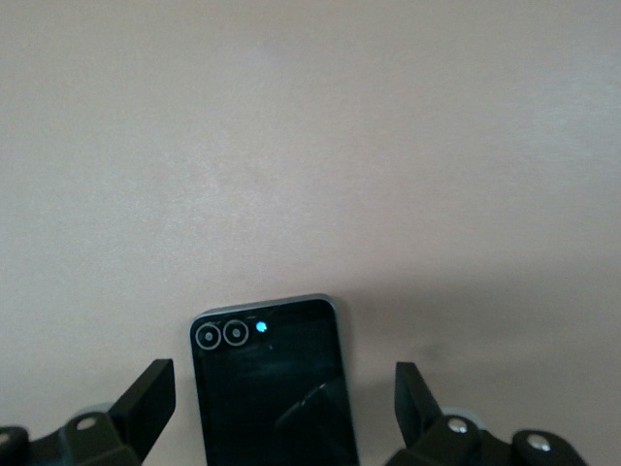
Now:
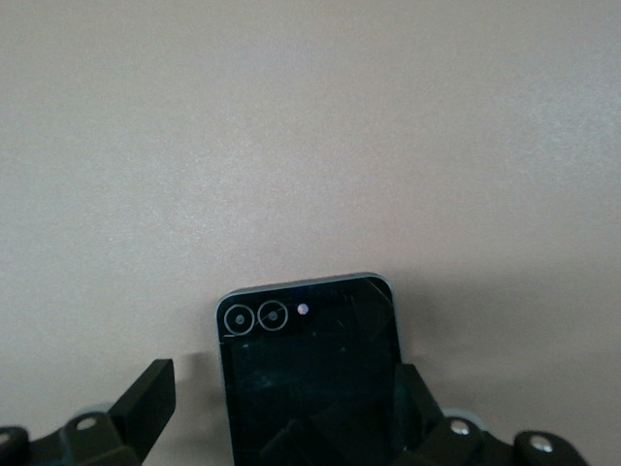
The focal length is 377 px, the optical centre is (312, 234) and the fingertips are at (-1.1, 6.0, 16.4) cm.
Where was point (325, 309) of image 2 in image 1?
[279, 326]
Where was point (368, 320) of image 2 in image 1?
[317, 333]
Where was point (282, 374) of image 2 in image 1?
[246, 380]
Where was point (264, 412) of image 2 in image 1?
[231, 413]
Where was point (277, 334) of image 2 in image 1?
[239, 348]
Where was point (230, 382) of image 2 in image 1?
[202, 389]
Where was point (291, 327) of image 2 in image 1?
[252, 342]
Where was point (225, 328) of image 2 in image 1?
[196, 344]
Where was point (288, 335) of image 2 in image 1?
[249, 348]
